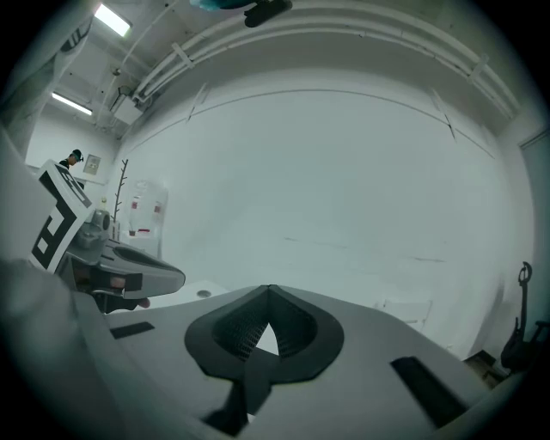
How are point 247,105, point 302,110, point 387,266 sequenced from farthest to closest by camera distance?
1. point 247,105
2. point 302,110
3. point 387,266

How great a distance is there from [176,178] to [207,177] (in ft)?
1.306

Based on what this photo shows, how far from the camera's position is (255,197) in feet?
2.399

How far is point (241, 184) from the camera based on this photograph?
0.764 m

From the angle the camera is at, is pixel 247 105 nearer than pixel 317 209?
No

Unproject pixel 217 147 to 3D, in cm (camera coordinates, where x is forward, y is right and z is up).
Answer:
(86.0, -42.1, 54.7)

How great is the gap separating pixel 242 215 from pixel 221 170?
1.207ft

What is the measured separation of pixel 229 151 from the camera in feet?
2.705

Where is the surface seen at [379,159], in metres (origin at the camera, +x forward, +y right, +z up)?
(0.568, 0.592, 0.338)

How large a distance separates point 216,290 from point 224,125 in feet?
3.833

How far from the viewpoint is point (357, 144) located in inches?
23.89

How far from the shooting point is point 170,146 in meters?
1.073

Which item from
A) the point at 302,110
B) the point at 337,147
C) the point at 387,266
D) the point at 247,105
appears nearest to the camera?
the point at 387,266

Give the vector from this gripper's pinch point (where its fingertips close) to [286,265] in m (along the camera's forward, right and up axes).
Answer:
(0.540, 0.074, -0.186)

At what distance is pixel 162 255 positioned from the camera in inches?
36.20

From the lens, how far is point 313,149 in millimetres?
672

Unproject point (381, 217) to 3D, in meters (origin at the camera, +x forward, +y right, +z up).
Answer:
(0.544, 0.548, 0.010)

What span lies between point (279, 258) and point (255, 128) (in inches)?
34.02

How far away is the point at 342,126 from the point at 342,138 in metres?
0.099

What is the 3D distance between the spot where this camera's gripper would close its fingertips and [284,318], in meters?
0.035

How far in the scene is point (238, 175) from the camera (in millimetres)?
778

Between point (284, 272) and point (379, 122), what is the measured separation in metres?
1.099

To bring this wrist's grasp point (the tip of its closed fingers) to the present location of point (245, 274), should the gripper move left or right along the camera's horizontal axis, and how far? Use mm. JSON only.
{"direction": "left", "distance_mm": 155}

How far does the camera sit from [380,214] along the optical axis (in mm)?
548

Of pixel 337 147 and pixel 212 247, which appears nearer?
pixel 337 147

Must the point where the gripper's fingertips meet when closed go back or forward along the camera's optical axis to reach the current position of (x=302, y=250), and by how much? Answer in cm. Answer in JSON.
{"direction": "forward", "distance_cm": 52.9}

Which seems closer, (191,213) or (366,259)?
(366,259)
